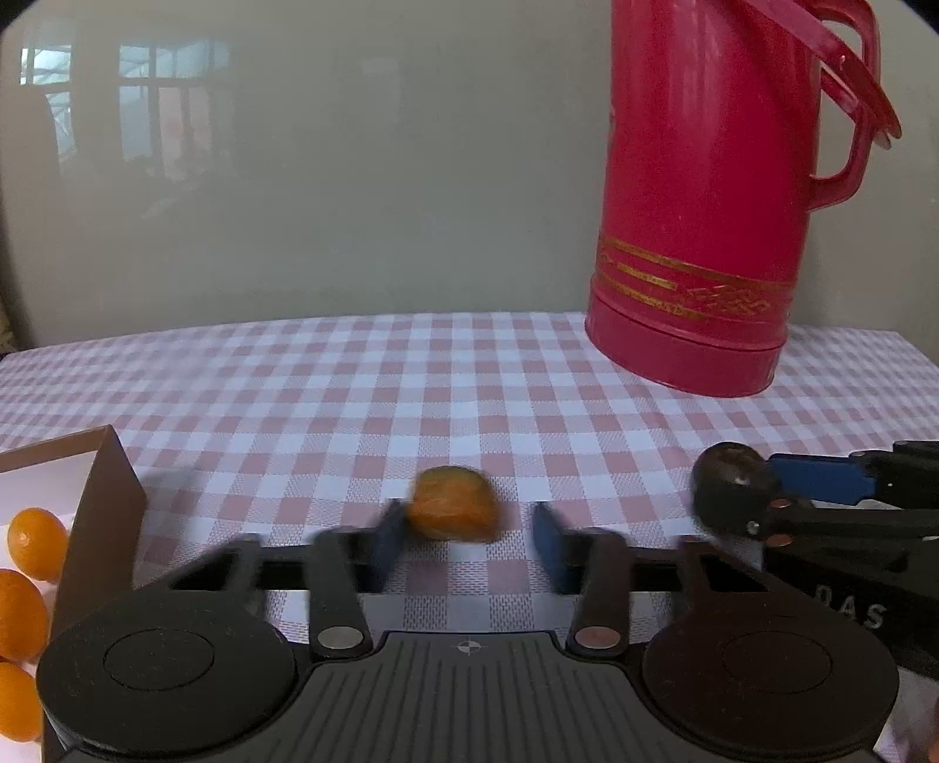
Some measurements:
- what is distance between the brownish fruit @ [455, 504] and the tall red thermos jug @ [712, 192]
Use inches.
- 8.0 in.
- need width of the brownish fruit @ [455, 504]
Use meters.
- 0.029 m.
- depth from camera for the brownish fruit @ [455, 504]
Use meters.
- 0.139 m.
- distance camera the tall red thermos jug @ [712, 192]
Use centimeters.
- 18.8 cm.
